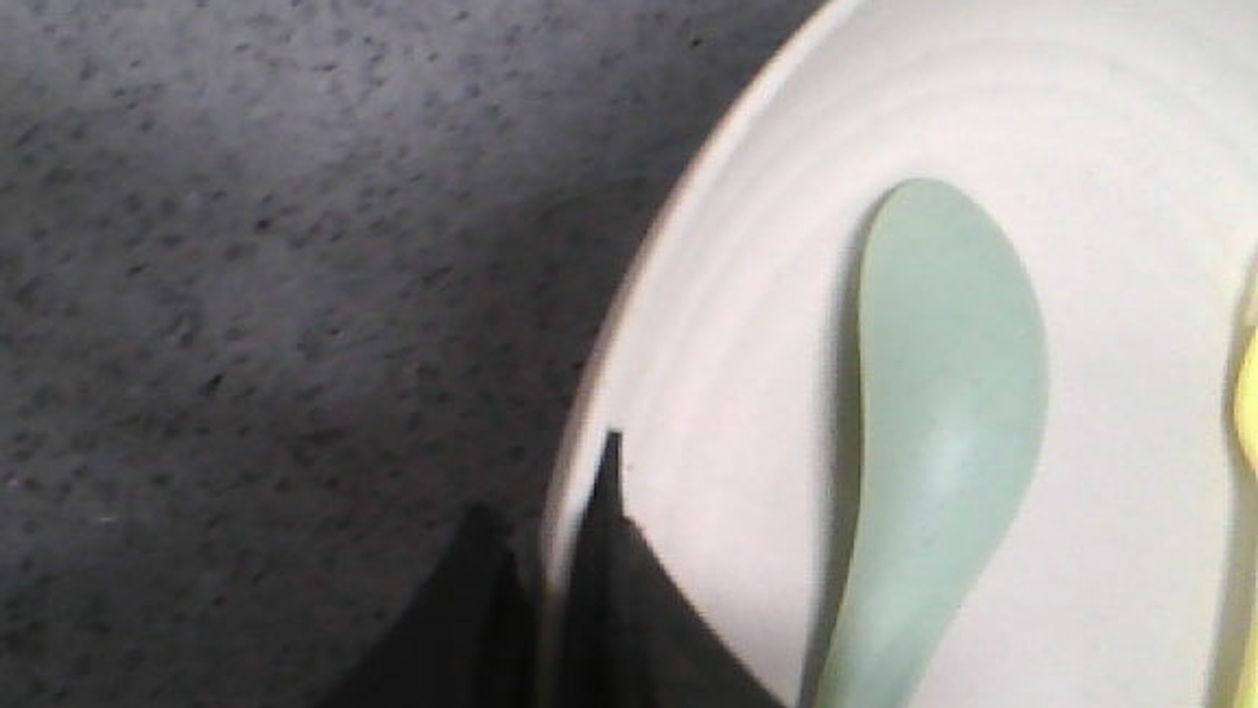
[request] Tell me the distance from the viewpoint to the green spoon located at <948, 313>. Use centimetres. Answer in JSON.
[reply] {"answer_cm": 17.8}
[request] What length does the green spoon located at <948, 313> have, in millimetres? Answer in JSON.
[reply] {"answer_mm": 82}
